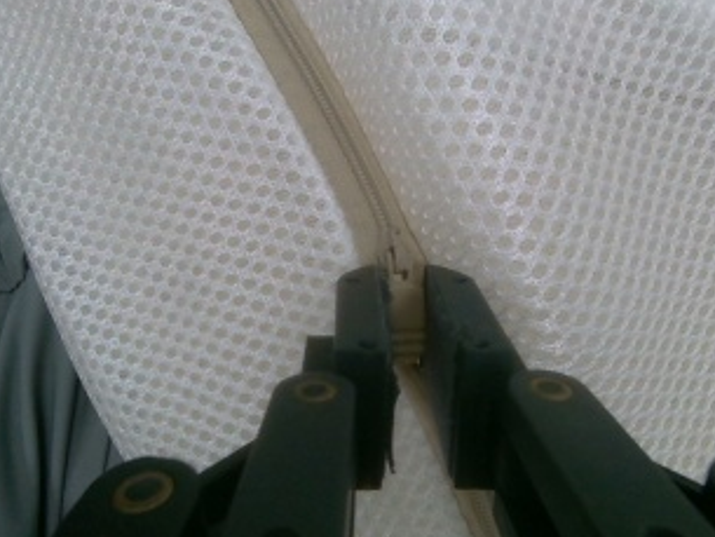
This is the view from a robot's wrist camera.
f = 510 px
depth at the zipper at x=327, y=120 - 0.101 m
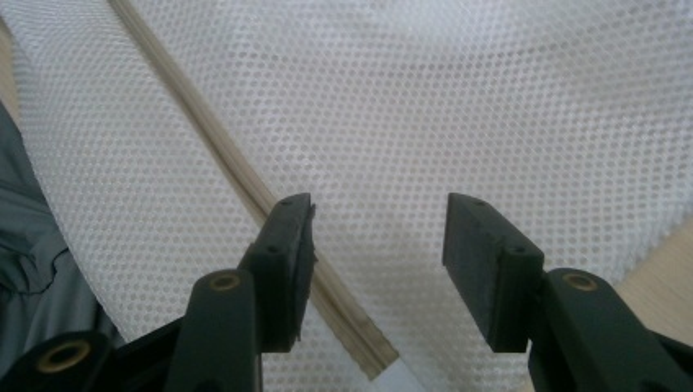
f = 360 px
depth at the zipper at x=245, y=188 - 0.156 m
